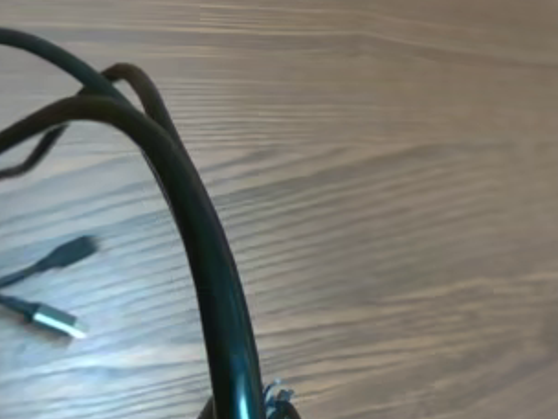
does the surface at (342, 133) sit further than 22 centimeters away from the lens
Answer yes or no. Yes.
